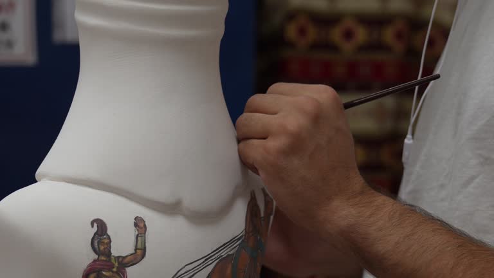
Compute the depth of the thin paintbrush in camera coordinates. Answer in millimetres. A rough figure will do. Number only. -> 759
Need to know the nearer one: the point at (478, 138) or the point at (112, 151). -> point at (112, 151)
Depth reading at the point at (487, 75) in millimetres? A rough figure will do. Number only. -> 834
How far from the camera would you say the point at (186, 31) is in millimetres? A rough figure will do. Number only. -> 688
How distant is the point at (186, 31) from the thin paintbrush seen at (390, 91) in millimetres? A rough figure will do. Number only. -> 187
